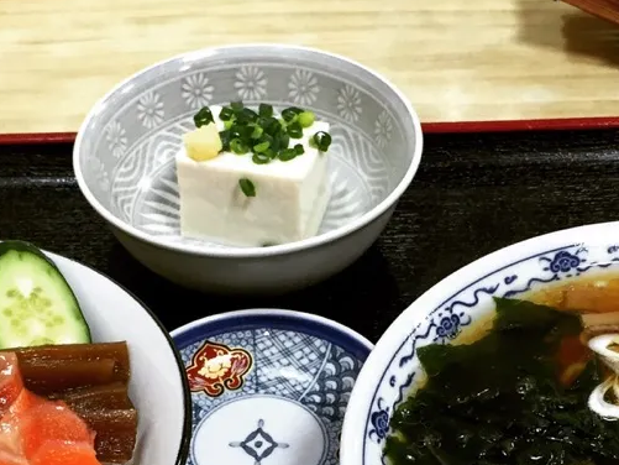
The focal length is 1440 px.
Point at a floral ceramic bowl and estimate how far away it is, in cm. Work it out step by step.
Position in the image: (247, 78)
Edge pixels: (74, 172), (420, 150)
Span in pixels = √((420 − 74)² + (172 − 150)²) = 347 px
Actual span ≈ 15.1 cm
Distance = focal length × actual span / span in pixels = 1440 × 15.1 / 347 = 62.7 cm
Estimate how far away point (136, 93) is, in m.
0.627
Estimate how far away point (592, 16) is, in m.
0.724
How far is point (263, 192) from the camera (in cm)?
57.4
